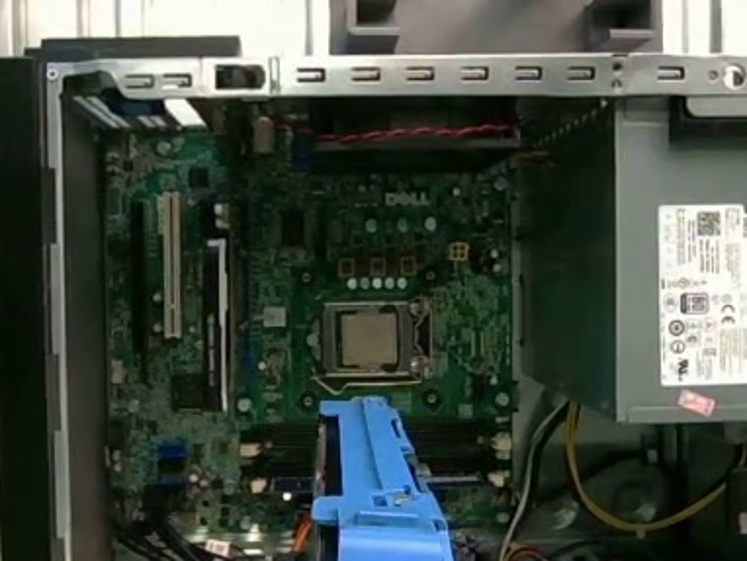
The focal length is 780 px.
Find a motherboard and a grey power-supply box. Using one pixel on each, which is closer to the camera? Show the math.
Motherboard: at (278, 284), depth: about 46.6 cm
Grey power-supply box: at (661, 245), depth: about 33.0 cm
Depths: 33.0 < 46.6
Closer to the camera: grey power-supply box
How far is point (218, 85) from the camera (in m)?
0.308
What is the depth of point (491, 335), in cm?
47.1
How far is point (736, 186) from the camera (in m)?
0.329
